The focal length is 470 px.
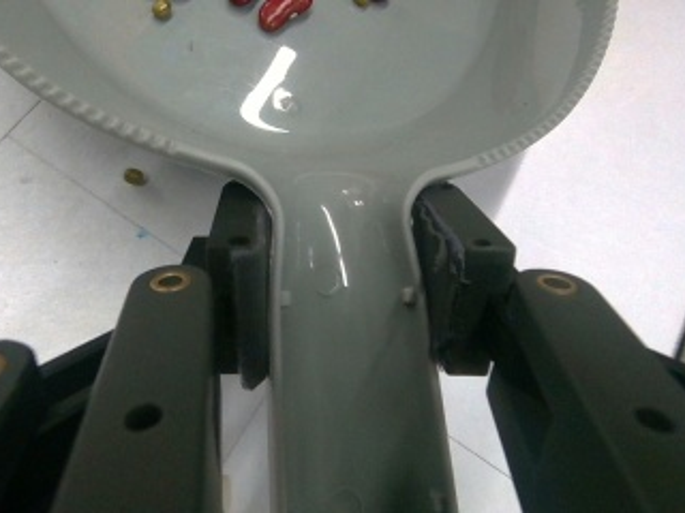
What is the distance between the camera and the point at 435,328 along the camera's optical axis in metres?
0.090

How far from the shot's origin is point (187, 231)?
0.121m

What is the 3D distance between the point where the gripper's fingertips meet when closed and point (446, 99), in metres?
0.054

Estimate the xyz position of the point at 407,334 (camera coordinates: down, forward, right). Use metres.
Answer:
(0.015, 0.090, 0.012)

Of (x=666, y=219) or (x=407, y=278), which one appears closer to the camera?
(x=407, y=278)

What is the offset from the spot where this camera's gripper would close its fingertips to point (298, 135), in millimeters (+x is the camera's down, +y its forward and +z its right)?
(-26, 9, -7)

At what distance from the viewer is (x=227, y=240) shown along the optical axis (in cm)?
7.9

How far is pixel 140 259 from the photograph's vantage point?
0.380 feet

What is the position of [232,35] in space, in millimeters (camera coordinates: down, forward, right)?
(-56, 115, -28)

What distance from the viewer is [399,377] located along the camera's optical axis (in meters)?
0.087

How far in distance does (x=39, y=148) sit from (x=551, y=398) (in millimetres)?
126

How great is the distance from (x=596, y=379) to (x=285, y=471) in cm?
5.2

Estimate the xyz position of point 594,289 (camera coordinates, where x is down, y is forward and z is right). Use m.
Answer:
(0.006, 0.080, 0.042)

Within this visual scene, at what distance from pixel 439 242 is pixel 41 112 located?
0.107 m

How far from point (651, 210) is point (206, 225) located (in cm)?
15.1

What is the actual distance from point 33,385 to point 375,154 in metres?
0.085

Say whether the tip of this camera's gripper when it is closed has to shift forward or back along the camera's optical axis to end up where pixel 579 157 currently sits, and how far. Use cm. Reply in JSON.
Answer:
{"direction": "forward", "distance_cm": 5.7}

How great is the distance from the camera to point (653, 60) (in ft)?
0.609

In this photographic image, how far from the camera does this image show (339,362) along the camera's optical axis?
0.087 meters

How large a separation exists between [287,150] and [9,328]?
0.078 metres

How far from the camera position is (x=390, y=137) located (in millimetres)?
123

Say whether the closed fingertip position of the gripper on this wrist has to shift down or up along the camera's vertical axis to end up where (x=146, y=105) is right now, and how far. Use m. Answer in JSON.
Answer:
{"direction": "up", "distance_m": 0.030}

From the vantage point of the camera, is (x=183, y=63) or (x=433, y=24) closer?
(x=183, y=63)

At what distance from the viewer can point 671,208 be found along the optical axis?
0.172 m

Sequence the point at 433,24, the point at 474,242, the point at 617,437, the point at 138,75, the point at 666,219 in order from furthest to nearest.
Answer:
1. the point at 666,219
2. the point at 433,24
3. the point at 138,75
4. the point at 474,242
5. the point at 617,437

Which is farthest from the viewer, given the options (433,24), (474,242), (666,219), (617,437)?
(666,219)
